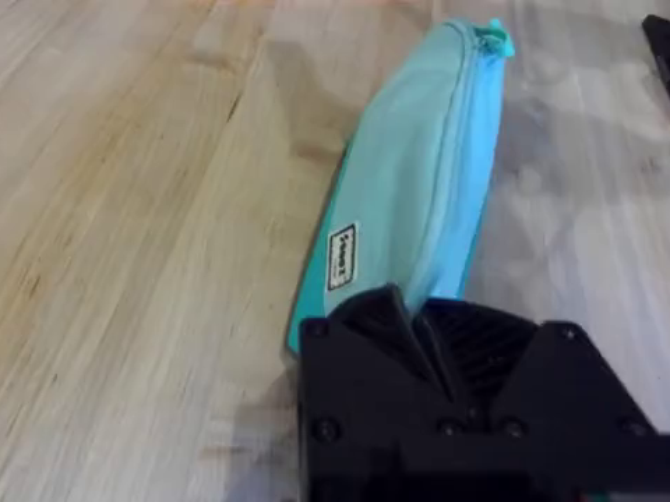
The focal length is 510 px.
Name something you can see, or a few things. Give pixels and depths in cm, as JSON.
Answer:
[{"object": "bag", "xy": [416, 197], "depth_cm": 21.8}]

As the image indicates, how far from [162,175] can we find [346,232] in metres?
0.129

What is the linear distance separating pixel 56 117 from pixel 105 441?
19.9 cm

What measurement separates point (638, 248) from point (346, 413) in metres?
0.341

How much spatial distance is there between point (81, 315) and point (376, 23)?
35.2 cm

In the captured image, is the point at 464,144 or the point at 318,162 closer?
the point at 464,144

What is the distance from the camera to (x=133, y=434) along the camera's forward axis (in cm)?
21.4

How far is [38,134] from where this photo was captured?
28.7 cm

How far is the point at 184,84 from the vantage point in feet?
1.129

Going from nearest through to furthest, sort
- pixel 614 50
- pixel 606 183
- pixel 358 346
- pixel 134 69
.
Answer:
pixel 358 346 < pixel 134 69 < pixel 606 183 < pixel 614 50

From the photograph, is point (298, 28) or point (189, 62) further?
point (298, 28)

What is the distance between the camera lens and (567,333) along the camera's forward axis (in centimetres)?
13.9

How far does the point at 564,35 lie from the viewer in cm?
53.7

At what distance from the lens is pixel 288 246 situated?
0.959ft

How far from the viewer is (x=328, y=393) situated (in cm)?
11.9

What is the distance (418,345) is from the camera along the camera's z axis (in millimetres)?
141

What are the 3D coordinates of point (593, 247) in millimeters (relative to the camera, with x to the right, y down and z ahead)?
(177, -2, 366)

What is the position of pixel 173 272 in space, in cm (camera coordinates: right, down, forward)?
(-8.5, 1.1, 26.3)
